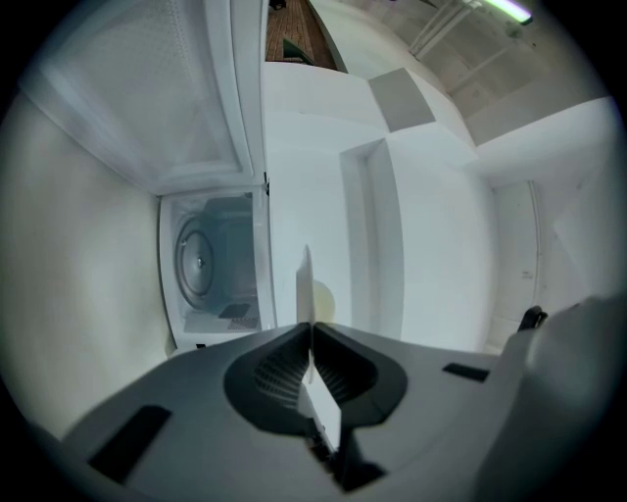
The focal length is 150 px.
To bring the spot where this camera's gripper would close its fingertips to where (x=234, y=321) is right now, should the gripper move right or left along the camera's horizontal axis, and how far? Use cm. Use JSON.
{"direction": "left", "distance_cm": 18.5}

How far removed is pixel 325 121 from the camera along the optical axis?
1.431 feet

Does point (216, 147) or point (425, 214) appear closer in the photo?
point (216, 147)

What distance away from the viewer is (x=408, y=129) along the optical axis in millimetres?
447

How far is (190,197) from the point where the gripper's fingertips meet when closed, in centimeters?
33.1

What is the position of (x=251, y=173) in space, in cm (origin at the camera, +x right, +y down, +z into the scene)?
(-10.2, -12.6, 21.6)

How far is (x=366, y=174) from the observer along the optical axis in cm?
66.0

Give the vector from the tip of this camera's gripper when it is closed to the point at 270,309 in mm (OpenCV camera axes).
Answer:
(-90, 61, 158)

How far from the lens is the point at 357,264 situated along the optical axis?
63.8 centimetres

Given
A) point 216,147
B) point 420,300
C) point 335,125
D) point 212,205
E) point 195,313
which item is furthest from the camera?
point 420,300

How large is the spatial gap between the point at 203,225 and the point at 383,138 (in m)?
0.761

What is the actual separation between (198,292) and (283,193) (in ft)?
1.475

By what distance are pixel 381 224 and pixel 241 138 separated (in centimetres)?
62.0

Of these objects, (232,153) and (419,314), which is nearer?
(232,153)

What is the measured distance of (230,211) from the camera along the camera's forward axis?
0.430m

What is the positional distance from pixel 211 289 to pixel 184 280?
0.124m

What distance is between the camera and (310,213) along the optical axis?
23.11 inches

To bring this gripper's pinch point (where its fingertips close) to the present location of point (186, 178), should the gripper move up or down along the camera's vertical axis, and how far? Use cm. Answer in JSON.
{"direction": "up", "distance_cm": 17.7}

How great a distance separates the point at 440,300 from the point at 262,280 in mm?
807

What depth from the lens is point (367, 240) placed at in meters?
0.654

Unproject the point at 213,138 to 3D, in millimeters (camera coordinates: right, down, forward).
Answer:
(-127, -141, 139)

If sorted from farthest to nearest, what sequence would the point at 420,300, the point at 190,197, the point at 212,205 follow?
the point at 420,300 → the point at 212,205 → the point at 190,197

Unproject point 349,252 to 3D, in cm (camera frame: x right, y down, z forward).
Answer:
(15.4, 1.1, 62.9)

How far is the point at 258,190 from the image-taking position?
26.4cm

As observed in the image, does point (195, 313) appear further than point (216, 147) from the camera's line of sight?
Yes

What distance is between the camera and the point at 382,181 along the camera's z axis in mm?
583

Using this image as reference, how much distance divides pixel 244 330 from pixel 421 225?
2.324 feet
